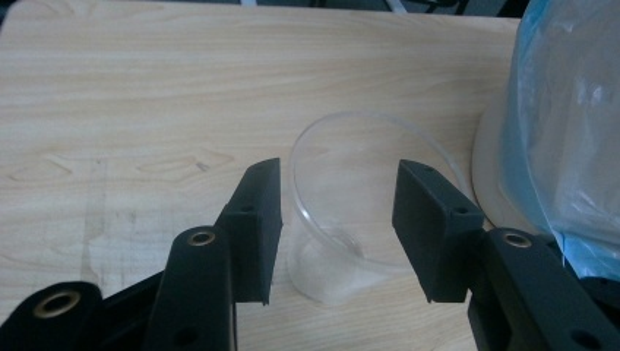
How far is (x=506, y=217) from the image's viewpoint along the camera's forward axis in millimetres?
220

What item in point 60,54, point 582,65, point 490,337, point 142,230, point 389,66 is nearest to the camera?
point 490,337

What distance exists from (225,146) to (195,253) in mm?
170

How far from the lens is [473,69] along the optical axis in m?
0.344

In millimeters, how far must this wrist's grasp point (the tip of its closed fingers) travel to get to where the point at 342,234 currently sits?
99

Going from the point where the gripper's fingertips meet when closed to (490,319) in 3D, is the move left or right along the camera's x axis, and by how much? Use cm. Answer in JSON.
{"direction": "right", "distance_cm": 2.9}

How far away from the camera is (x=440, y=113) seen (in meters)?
0.293

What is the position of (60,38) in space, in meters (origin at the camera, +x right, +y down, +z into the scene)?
(-0.204, -0.112, 0.258)

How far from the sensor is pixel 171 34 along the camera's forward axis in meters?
0.286

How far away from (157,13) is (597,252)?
0.387 meters

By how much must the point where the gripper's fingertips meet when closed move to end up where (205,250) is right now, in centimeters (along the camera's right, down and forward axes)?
(-3.2, 0.9, -4.6)

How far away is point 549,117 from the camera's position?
173 mm

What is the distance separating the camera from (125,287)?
16.7 centimetres

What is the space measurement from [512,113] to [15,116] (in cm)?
32.7

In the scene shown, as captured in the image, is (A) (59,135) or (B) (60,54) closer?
(A) (59,135)

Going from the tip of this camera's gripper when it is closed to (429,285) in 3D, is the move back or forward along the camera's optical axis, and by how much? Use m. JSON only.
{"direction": "back", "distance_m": 0.030}

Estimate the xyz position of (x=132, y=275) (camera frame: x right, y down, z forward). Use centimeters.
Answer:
(-9.6, 5.4, 17.1)

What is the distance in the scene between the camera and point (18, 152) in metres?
0.197

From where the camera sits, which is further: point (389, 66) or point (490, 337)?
point (389, 66)

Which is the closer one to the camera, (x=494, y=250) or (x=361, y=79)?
(x=494, y=250)

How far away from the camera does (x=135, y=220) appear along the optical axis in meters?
0.188

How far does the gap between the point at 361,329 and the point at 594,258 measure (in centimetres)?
14.3

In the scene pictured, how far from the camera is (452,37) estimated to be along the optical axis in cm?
37.4

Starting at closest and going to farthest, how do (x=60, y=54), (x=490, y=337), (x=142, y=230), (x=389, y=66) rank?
(x=490, y=337)
(x=142, y=230)
(x=60, y=54)
(x=389, y=66)

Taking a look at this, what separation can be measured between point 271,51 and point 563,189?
0.248 m

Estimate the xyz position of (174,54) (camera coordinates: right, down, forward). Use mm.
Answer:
(-116, -104, 271)

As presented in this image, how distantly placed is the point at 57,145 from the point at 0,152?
29 mm
